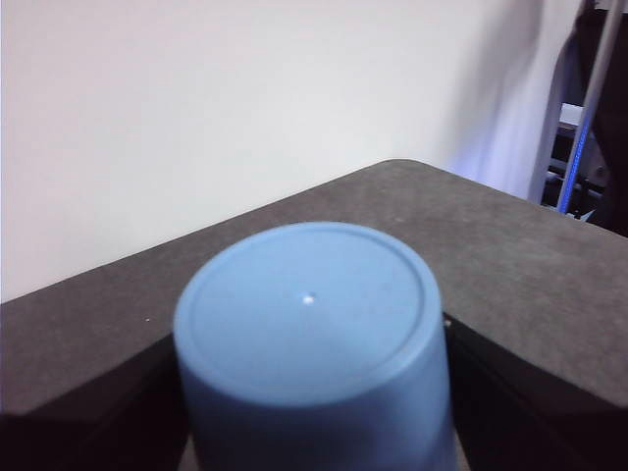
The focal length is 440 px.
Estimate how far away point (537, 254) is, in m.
0.579
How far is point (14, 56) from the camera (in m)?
0.441
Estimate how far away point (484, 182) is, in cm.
114.2
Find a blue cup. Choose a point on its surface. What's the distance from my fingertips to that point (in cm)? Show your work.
Where the fingertips would meet: at (320, 326), depth ≈ 13.3 cm
Blue cup: at (310, 336), depth ≈ 8.3 cm
Ahead = object depth - fingertip depth = 8.3 - 13.3 = -5.0 cm
Right of the fingertips ≈ -0.2 cm
Down from the fingertips ≈ -0.8 cm
Straight-line distance = sqrt(ahead^2 + right^2 + down^2) = sqrt((-5.0)^2 + (-0.2)^2 + (-0.8)^2) = 5.1 cm
